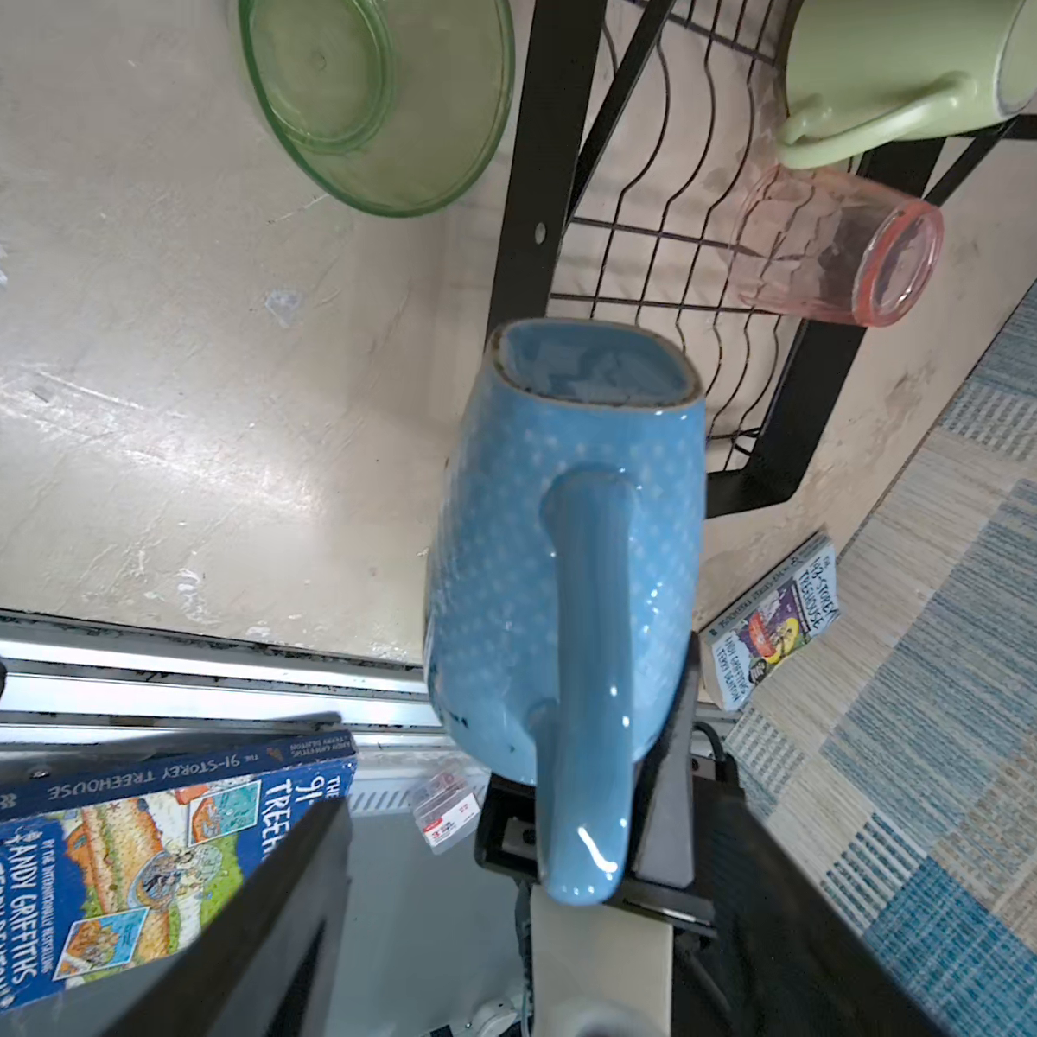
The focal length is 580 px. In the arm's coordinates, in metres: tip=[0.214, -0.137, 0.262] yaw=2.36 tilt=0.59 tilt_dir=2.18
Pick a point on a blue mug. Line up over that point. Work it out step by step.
Blue mug: pixel (563, 559)
Where the gripper would land: (236, 366)
Error right in the image ≈ 0.025 m
Error up in the image ≈ 0.025 m (measured in the arm's xy plane; from this camera angle, the point appears below the landing spot)
Image right, in the arm's axes = (cos(yaw), sin(yaw)) = (cos(2.36), sin(2.36)) = (-0.710, 0.704)
Image up, in the arm's axes = (-sin(yaw), cos(yaw)) = (-0.704, -0.710)
Move = error right · image right + error up · image up = 0.025 · (-0.710, 0.704) + 0.025 · (-0.704, -0.710) = (-0.035, 0.000) m
Target = tip + move = (0.214, -0.137) + (-0.035, 0.000) = (0.179, -0.137) m
Distance to move = √((-0.035)² + 0.000²) = 0.035 m
Lined up to begin with (within 0.02 m)? 0.035 ≥ 0.02, so no
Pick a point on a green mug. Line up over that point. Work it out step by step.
Green mug: pixel (903, 70)
Where the gripper would land: (236, 366)
Error right in the image ≈ 0.322 m
Error up in the image ≈ 0.108 m
Image right, in the arm's axes = (cos(yaw), sin(yaw)) = (cos(2.36), sin(2.36)) = (-0.710, 0.704)
Image up, in the arm's axes = (-sin(yaw), cos(yaw)) = (-0.704, -0.710)
Move = error right · image right + error up · image up = 0.322 · (-0.710, 0.704) + 0.108 · (-0.704, -0.710) = (-0.305, 0.150) m
Target = tip + move = (0.214, -0.137) + (-0.305, 0.150) = (-0.091, 0.013) m
Distance to move = √((-0.305)² + 0.150²) = 0.340 m
Lined up to begin with (within 0.02 m)? 0.340 ≥ 0.02, so no
